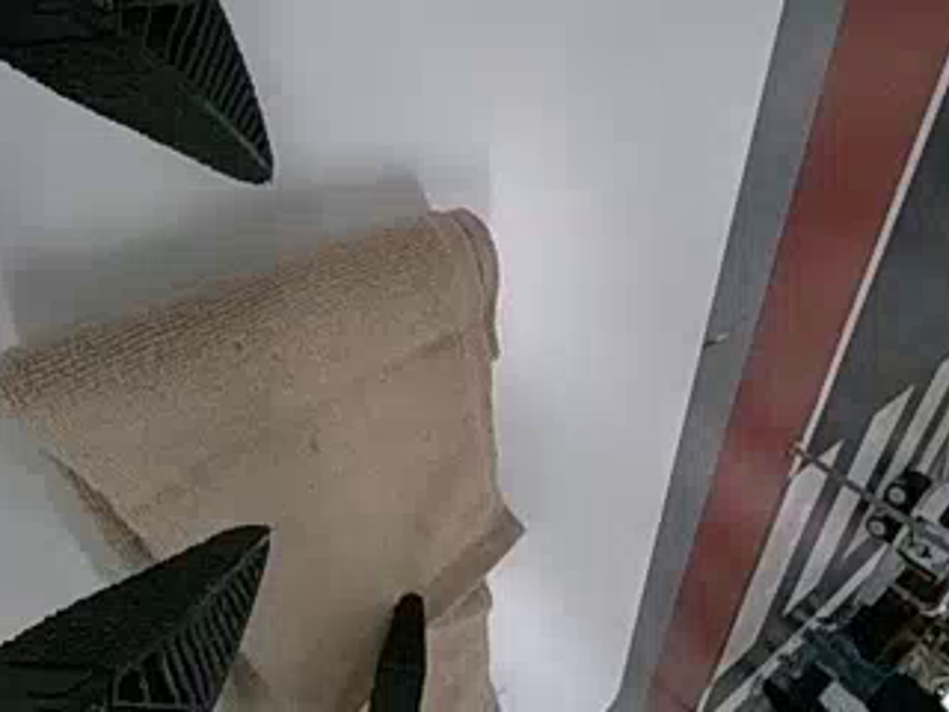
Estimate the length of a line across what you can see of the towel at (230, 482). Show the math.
Physical span ≈ 20.5 cm
Endpoints: (84, 495), (495, 459)
Span in the image = √((495 - 84)² + (495 - 459)²) = 413 px
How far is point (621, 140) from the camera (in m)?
0.349
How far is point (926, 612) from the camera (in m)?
7.685
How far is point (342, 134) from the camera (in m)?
0.255
